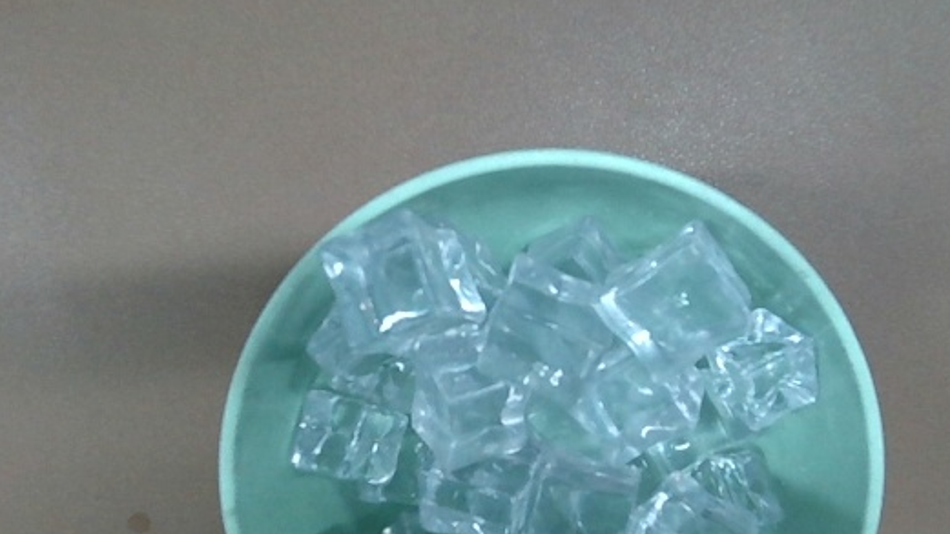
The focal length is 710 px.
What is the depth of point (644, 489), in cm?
16.4
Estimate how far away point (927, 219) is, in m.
0.190
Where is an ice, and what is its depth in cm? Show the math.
Location: (761, 376)
Endpoints: (724, 415), (805, 334)
Size in pixels = √((805 − 724)² + (415 − 334)²) = 115 px
Real size ≈ 2.5 cm
Depth = focal length × real size / size in pixels = 710 × 2.5 / 115 = 15.4 cm
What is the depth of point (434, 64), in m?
0.181
